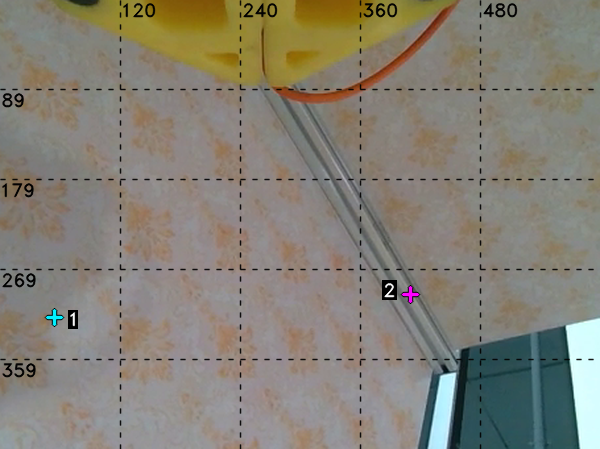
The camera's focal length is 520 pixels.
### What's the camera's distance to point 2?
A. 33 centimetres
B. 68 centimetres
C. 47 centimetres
B. 68 centimetres

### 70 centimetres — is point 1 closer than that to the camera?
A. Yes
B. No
A. Yes

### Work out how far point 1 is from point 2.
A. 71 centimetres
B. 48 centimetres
B. 48 centimetres

